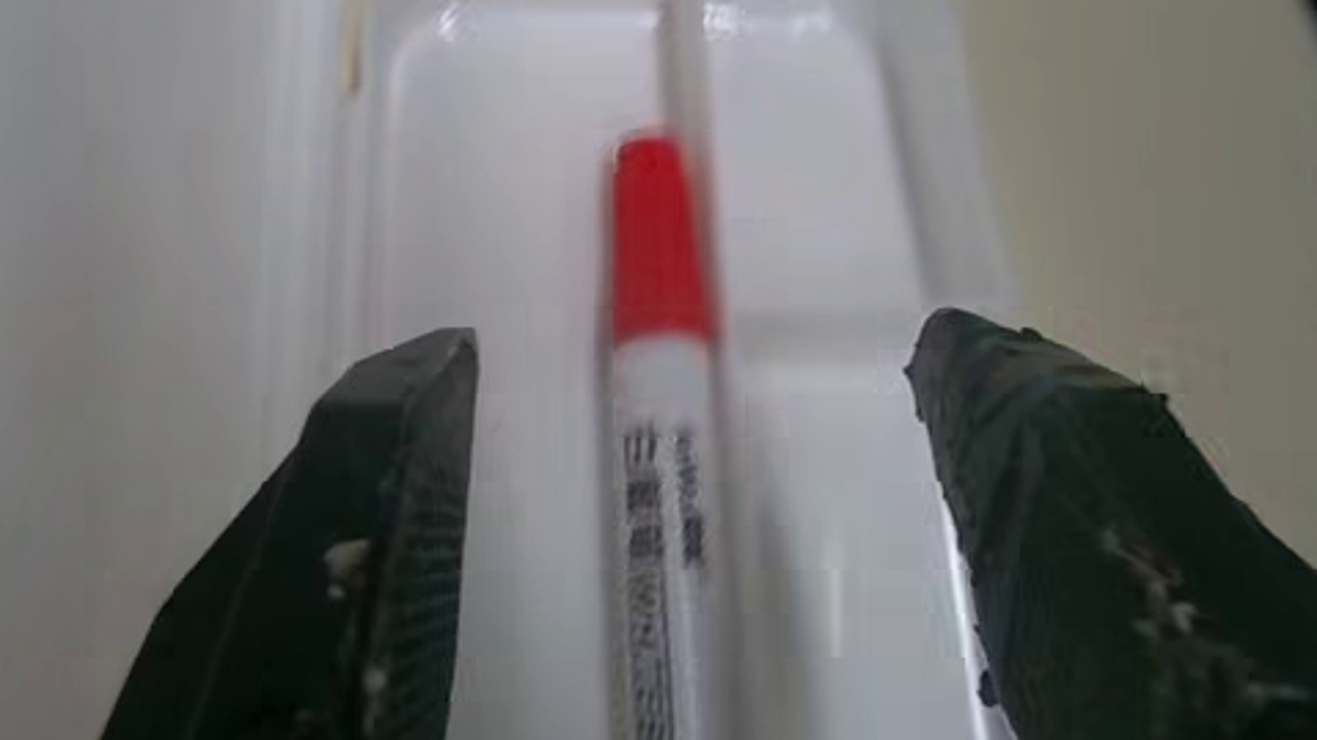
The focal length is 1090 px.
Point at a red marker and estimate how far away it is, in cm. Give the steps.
Location: (672, 576)
Opposite edges: (620, 530), (719, 527)
Size in the image = √((719 - 620)² + (530 - 527)²) = 99 px
True size ≈ 1.3 cm
Distance from the camera = focal length × true size / size in the image = 1090 × 1.3 / 99 = 14.3 cm
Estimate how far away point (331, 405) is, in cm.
7.9
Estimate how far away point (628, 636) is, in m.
0.135
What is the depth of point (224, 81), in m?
0.166
